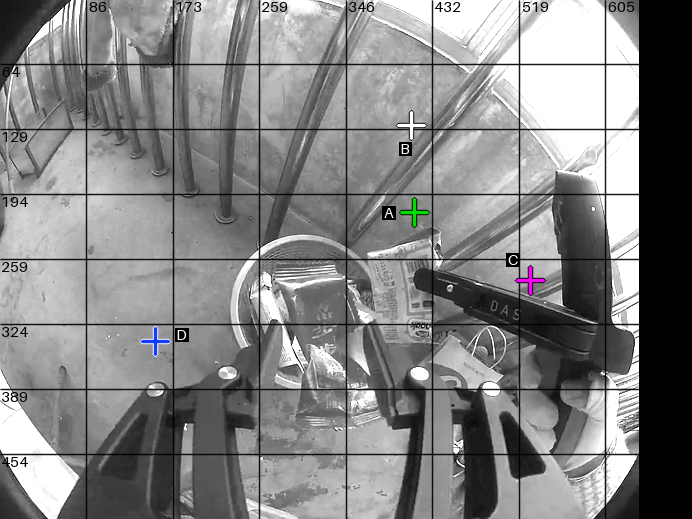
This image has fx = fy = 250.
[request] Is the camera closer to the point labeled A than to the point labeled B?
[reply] no
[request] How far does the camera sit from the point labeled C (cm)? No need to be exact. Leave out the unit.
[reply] 44
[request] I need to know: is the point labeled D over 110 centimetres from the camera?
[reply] no
